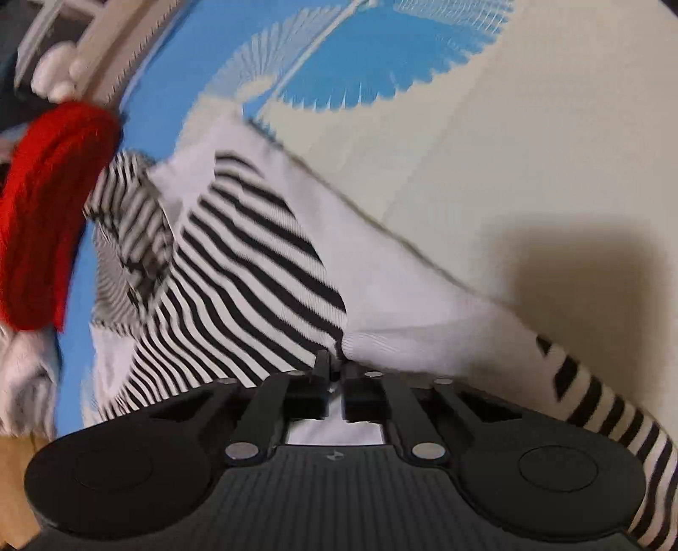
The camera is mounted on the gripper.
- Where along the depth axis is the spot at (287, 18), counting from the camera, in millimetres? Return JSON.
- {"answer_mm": 279}
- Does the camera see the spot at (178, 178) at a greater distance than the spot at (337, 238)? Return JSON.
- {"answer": true}
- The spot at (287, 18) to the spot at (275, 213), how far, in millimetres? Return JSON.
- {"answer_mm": 277}
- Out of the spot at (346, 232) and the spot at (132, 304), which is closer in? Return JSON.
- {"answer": "spot at (346, 232)"}
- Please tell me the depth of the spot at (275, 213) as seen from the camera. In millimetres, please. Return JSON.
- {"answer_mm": 221}
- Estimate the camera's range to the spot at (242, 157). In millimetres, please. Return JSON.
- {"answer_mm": 240}
